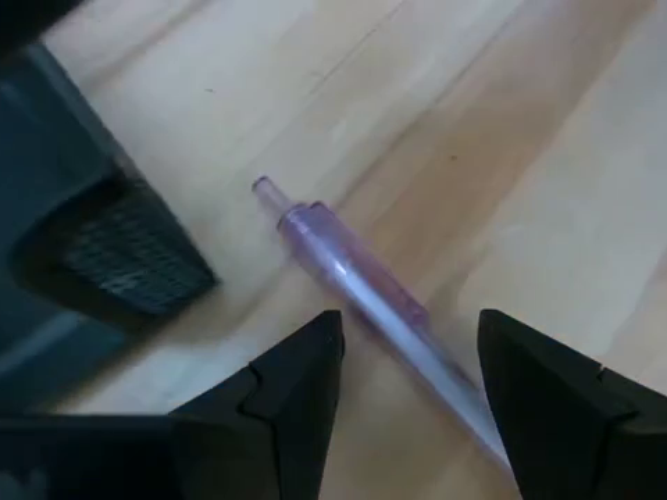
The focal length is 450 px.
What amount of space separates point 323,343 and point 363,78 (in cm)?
7.8

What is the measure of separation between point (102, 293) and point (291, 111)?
2.54 inches

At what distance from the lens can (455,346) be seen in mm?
101

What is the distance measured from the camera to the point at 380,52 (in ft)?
0.424

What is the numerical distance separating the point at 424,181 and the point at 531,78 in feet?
0.153

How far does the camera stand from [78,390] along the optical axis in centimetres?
10.1

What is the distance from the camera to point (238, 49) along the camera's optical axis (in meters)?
0.131

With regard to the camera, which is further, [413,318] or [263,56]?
[263,56]

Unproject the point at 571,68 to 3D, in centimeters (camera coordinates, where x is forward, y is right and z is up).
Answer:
(12.5, 6.9, 5.3)

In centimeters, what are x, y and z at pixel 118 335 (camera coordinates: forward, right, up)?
(10.3, -4.7, -1.9)

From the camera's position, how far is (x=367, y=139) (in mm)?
120

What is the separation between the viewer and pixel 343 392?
99 mm

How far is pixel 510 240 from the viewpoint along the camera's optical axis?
10.9 cm

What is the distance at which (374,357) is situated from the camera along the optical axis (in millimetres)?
101

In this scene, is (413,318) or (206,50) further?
(206,50)

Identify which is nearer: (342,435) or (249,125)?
(342,435)

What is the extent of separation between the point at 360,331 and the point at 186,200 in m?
0.054
